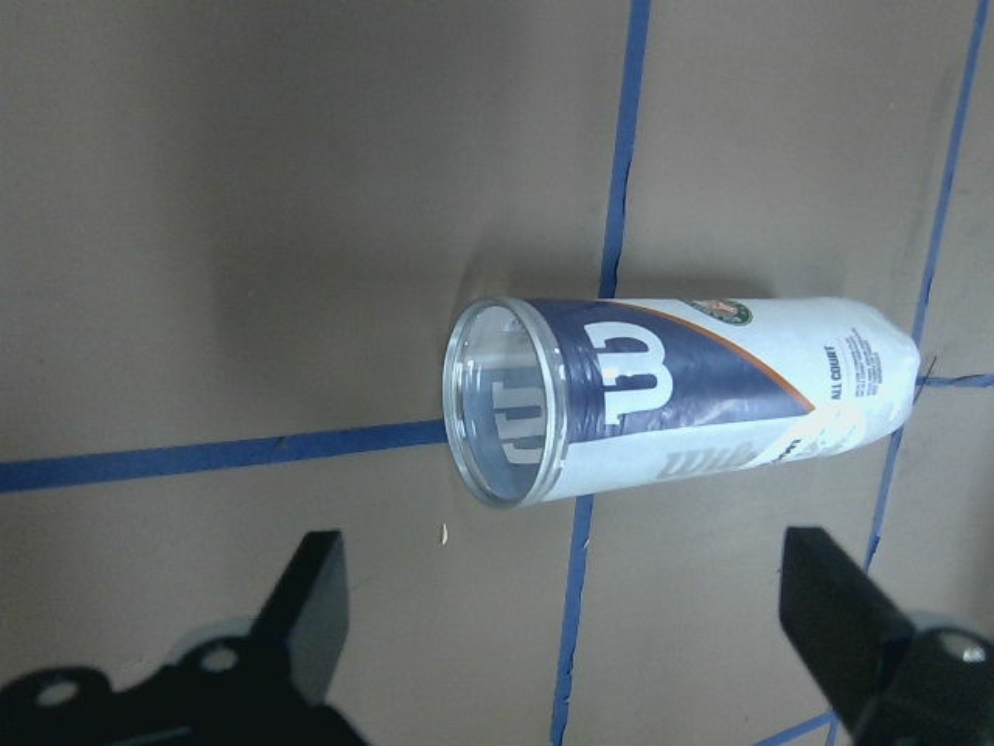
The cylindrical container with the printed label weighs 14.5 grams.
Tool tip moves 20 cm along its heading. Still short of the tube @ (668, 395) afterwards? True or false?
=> False
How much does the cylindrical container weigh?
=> 14.5 grams
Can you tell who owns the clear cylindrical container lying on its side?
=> No, I can't tell.
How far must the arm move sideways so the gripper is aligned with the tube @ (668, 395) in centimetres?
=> Right 4.1 cm
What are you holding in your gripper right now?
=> Nothing.
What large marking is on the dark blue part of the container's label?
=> It has a large white letter W.
